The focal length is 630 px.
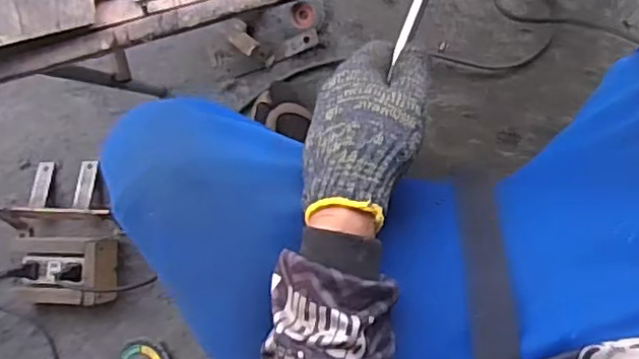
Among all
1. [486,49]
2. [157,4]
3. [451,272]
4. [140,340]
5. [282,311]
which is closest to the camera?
[282,311]

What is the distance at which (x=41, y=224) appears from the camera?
3.421 feet

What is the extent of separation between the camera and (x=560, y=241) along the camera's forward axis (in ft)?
1.439

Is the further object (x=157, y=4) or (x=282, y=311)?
(x=157, y=4)

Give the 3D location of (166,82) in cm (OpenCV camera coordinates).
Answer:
(-22.3, -14.5, 97.5)

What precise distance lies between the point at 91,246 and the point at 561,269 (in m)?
0.730

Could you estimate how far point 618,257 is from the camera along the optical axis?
419mm

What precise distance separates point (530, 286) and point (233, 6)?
1.123 ft

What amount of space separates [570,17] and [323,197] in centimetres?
60.1

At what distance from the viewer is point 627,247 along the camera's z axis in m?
0.419

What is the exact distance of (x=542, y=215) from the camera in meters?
0.450

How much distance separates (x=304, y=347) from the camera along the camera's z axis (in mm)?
385

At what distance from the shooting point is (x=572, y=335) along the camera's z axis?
404 mm

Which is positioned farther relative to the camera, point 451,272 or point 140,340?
point 140,340

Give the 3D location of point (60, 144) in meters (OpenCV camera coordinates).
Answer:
(-0.390, -0.055, 1.028)

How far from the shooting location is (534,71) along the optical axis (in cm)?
86.6

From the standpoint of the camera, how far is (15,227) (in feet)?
3.369

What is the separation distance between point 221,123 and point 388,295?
7.00 inches

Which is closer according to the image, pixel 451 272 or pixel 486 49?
pixel 451 272

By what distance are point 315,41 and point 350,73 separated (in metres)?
0.522

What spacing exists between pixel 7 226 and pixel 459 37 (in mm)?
733

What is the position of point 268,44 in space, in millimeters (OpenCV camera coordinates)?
(-71, -198, 936)

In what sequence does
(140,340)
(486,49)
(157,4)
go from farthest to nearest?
(140,340), (486,49), (157,4)
